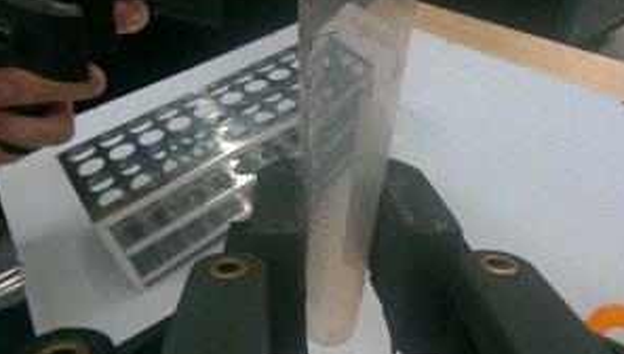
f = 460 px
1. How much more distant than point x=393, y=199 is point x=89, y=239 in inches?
11.4 inches
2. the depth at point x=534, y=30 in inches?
58.2 inches
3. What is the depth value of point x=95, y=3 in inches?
9.0 inches
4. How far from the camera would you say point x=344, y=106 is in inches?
2.6 inches
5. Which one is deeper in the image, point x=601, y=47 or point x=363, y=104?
point x=601, y=47
